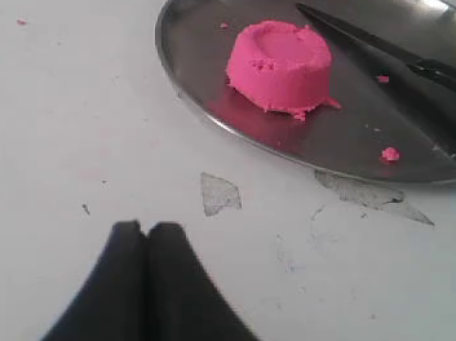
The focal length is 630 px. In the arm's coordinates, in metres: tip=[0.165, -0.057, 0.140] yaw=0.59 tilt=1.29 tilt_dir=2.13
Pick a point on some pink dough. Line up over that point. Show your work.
Pink dough: pixel (280, 66)
Where the gripper would land: below the picture
Offset right in the picture ≈ 0.095 m
Offset up in the picture ≈ 0.237 m
Picture right, in the arm's axes = (cos(yaw), sin(yaw)) = (cos(0.59), sin(0.59)) = (0.831, 0.556)
Picture up, in the arm's axes = (-sin(yaw), cos(yaw)) = (-0.556, 0.831)
Move = offset right · picture right + offset up · picture up = 0.095 · (0.831, 0.556) + 0.237 · (-0.556, 0.831) = (-0.053, 0.250) m
Goal = tip + move = (0.165, -0.057) + (-0.053, 0.250) = (0.112, 0.193) m
Distance to move = √((-0.053)² + 0.250²) = 0.256 m
Lined up before moving (within 0.02 m)? 0.256 ≥ 0.02, so no
